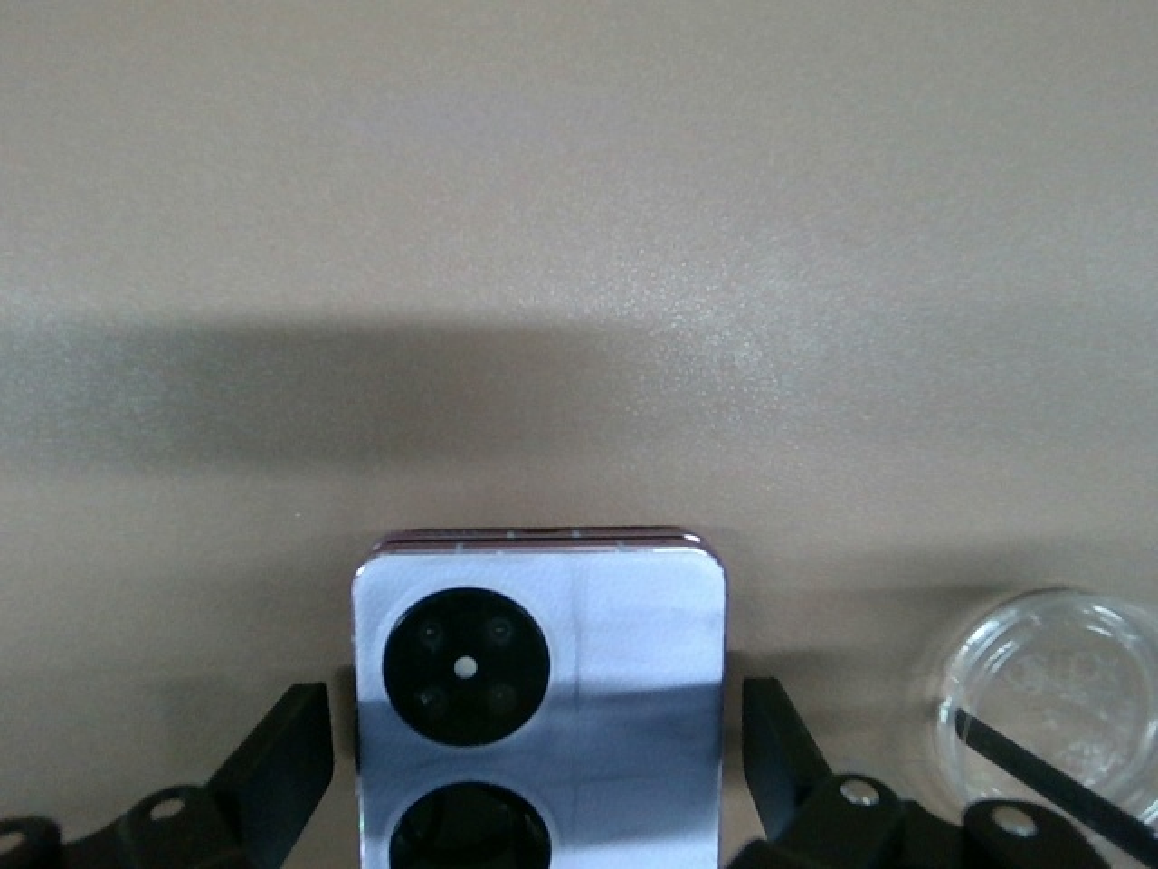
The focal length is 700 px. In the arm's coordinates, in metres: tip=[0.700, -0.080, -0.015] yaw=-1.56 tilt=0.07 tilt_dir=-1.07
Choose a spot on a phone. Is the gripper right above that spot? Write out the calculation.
Phone: pixel (540, 668)
Going straight down, the gripper lands at: (537, 692)
Error right in the picture: about 0.001 m
Error up in the picture: about 0.015 m
Picture right, in the arm's axes = (cos(yaw), sin(yaw)) = (cos(-1.56), sin(-1.56)) = (0.011, -1.000)
Picture up, in the arm's axes = (-sin(yaw), cos(yaw)) = (1.000, 0.011)
Move = error right * picture right + error up * picture up = 0.001 * (0.011, -1.000) + 0.015 * (1.000, 0.011) = (0.015, -0.001) m
Target = tip + move = (0.700, -0.080) + (0.015, -0.001) = (0.715, -0.081) m
Distance to move = sqrt(0.015^2 + (-0.001)^2) = 0.015 m
Lined up (within 0.02 m)? 0.015 < 0.02, so yes
